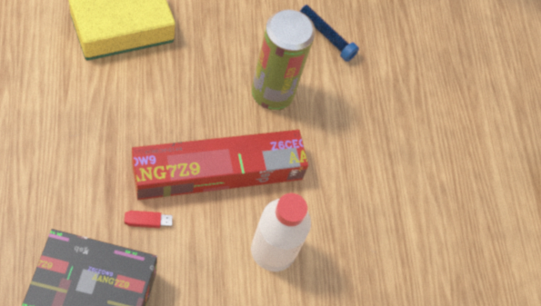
Depth estimate for the bottle at (x=281, y=232), please. No need to be exact. Reply in plain English.
The distance from the camera to the bottle at (x=281, y=232) is 0.75 metres.

Next, the distance between the sponge at (x=121, y=19) and the bottle at (x=281, y=232). No need to be exact. Reply in plain English.
The real-world distance between the sponge at (x=121, y=19) and the bottle at (x=281, y=232) is approximately 0.34 metres.

From where this photo was taken, how far away is the sponge at (x=121, y=19)? No need to be exact. Reply in plain English.
The z-distance from the camera to the sponge at (x=121, y=19) is 0.90 metres.

What's the z-distance of the can at (x=282, y=59) from the camera? No need to be exact. Reply in plain English.
The z-distance from the camera to the can at (x=282, y=59) is 0.83 metres.

